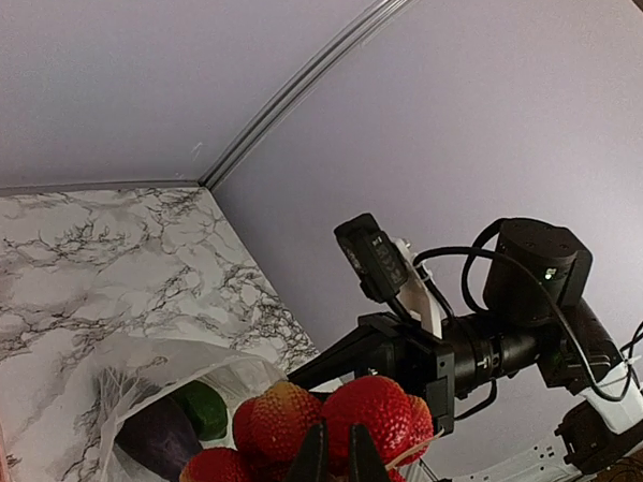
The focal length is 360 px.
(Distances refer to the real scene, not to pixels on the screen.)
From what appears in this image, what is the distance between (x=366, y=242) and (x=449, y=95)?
50.1cm

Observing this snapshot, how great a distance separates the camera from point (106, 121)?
0.452 meters

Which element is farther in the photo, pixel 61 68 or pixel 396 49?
pixel 396 49

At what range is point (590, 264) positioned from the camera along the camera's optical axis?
0.674 feet

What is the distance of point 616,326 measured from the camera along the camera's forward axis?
499 mm

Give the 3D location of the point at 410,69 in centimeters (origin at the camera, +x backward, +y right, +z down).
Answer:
(-61.1, 16.3, -32.1)

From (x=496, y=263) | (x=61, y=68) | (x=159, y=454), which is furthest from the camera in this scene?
(x=61, y=68)

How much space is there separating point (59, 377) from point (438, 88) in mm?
716

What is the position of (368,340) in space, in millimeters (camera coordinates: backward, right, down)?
(-228, 31, 65)

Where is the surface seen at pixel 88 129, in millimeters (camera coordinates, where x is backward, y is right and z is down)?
(-436, -339, -163)

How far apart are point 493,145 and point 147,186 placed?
62.8cm

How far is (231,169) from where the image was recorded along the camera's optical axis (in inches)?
30.74

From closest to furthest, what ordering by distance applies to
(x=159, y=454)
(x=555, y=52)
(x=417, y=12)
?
1. (x=159, y=454)
2. (x=555, y=52)
3. (x=417, y=12)

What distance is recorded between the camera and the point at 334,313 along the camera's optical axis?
2.367 ft

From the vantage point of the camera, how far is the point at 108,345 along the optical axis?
0.384 meters

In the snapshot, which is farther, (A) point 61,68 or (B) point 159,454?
(A) point 61,68

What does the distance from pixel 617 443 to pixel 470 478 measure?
0.226 metres

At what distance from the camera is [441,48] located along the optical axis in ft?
1.911

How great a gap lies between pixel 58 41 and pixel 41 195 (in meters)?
0.232

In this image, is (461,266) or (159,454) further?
(461,266)

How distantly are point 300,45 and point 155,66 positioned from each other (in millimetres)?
277

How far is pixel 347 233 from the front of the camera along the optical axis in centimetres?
22.0

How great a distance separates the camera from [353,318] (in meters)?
0.706
